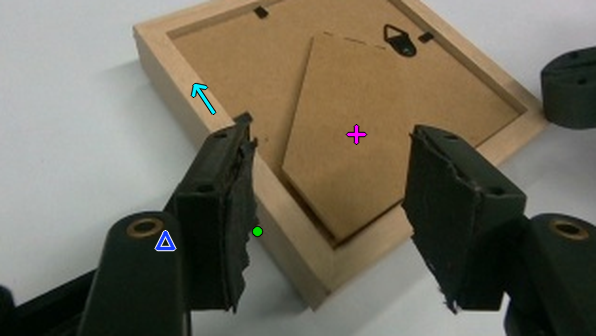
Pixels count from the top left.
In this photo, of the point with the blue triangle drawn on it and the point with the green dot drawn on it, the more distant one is the point with the green dot drawn on it.
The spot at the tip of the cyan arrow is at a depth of 14.4 cm.
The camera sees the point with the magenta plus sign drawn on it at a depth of 14.5 cm.
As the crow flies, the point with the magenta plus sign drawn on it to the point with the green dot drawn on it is 4.8 cm.
